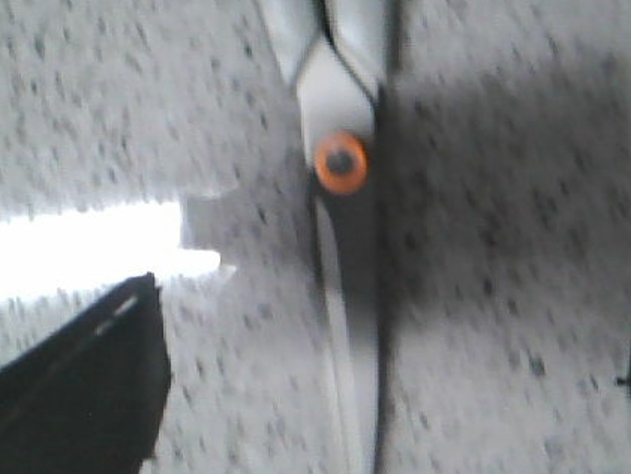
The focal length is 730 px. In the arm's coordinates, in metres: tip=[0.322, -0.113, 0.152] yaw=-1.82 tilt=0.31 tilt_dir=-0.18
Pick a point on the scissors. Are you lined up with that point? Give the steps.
Scissors: at (330, 11)
Spot straight below the gripper: (415, 262)
Offset right in the image ≈ -0.016 m
Offset up in the image ≈ 0.055 m
Image right, in the arm's axes = (cos(yaw), sin(yaw)) = (cos(-1.82), sin(-1.82)) = (-0.247, -0.969)
Image up, in the arm's axes = (-sin(yaw), cos(yaw)) = (0.969, -0.247)
Move = offset right * image right + offset up * image up = -0.016 * (-0.247, -0.969) + 0.055 * (0.969, -0.247) = (0.057, 0.002) m
New position = tip + move = (0.322, -0.113) + (0.057, 0.002) = (0.379, -0.111) m
Distance to move = sqrt(0.057^2 + 0.002^2) = 0.057 m
Lined up (within 0.02 m)? 0.057 >= 0.02, so no
